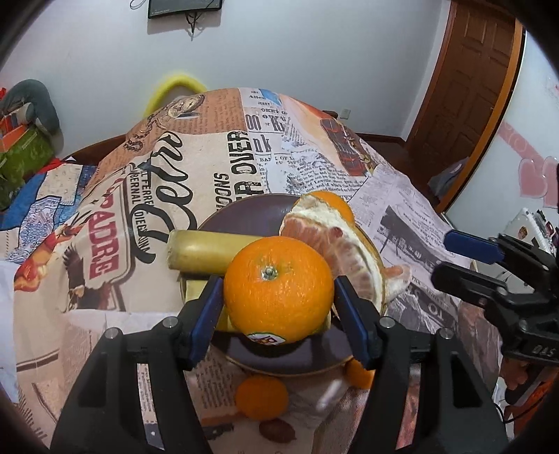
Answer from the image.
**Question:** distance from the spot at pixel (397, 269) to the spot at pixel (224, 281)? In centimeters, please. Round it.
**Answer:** 16

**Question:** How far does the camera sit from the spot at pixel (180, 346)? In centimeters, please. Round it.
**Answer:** 7

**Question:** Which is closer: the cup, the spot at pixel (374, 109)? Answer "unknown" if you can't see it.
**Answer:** unknown

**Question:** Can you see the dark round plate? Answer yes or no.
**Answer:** yes

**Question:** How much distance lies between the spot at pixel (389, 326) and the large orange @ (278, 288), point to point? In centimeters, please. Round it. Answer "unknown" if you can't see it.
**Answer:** 5

